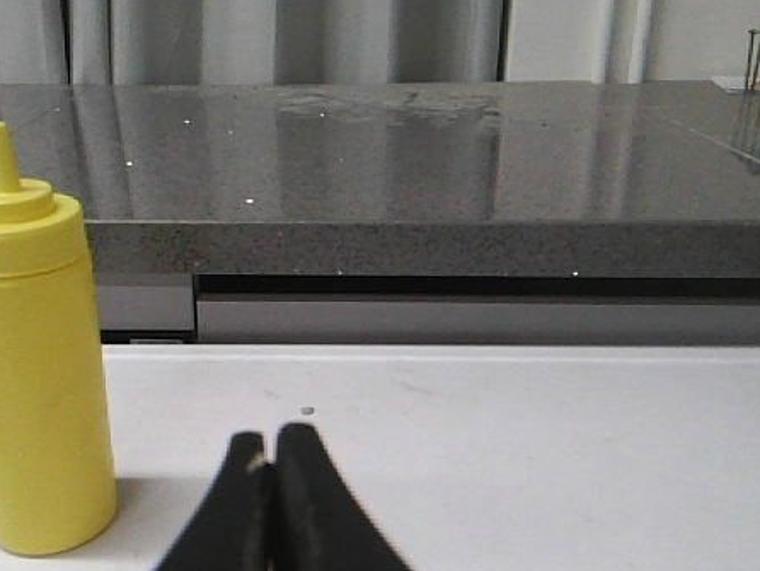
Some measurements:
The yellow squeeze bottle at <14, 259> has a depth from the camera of 34.5 cm.
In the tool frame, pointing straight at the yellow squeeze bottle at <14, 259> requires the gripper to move down.
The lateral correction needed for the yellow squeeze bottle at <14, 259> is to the left.
